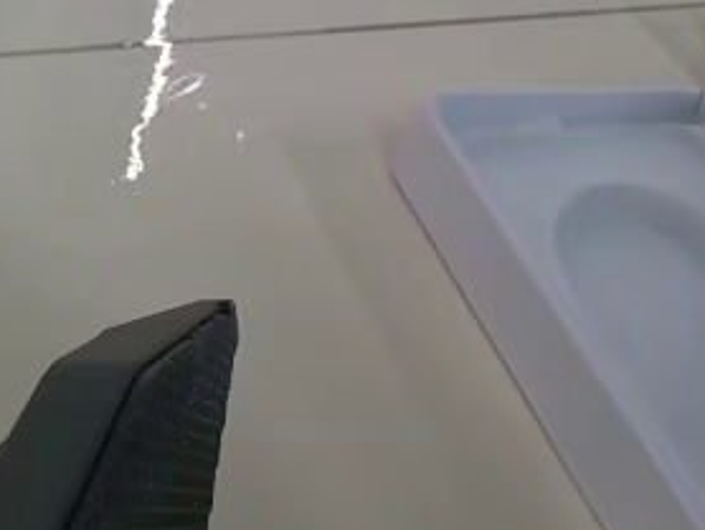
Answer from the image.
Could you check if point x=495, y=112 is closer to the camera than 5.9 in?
No
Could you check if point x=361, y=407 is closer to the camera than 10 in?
Yes
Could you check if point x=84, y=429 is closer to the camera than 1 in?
No
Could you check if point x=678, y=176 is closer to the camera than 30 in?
Yes
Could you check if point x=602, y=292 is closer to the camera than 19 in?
Yes
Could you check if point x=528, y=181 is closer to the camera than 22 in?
Yes
